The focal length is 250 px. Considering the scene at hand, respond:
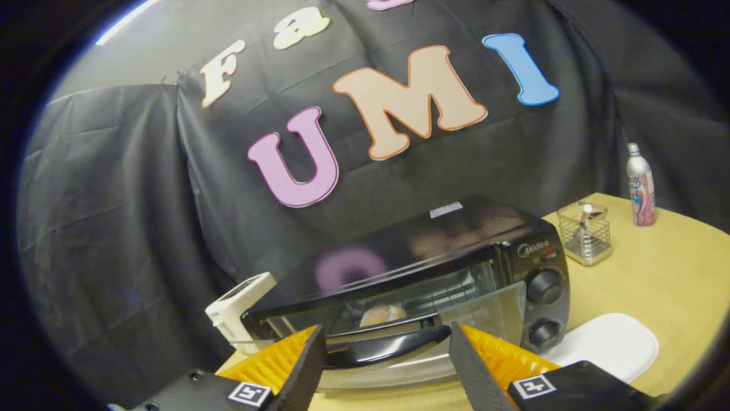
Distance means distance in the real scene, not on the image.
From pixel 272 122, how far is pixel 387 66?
1.306ft

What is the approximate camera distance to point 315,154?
708 millimetres

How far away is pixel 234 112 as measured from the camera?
0.75 m

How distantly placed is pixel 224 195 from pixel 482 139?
0.85 metres

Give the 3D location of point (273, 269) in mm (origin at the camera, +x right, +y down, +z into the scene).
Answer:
(-323, 245, 799)

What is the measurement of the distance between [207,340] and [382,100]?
1.05 m

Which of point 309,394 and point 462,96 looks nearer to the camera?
point 309,394

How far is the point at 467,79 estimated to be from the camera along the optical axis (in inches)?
22.66

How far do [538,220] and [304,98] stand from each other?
723 millimetres

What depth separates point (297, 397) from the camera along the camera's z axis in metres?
0.07

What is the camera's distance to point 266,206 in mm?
772

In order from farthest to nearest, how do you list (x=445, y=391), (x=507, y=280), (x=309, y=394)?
(x=445, y=391) → (x=507, y=280) → (x=309, y=394)

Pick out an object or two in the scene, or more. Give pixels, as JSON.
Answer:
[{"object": "door handle", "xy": [389, 344]}, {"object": "toaster oven", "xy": [428, 281]}]

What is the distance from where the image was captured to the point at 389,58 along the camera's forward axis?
1.996 feet

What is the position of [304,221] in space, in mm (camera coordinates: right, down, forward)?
(-187, 53, 753)

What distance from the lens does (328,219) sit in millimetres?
735

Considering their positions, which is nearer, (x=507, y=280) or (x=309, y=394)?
(x=309, y=394)

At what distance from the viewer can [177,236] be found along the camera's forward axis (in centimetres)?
70.4
